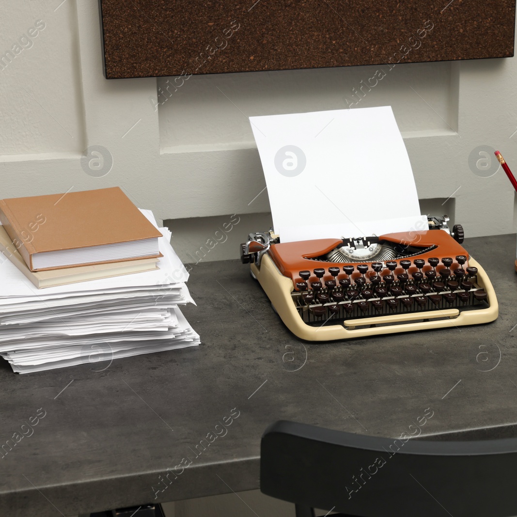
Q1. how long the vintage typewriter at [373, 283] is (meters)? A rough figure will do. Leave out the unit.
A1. 0.3

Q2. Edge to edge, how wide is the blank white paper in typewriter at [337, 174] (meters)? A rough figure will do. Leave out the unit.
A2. 0.2

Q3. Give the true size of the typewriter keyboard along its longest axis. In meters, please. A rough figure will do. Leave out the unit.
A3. 0.2

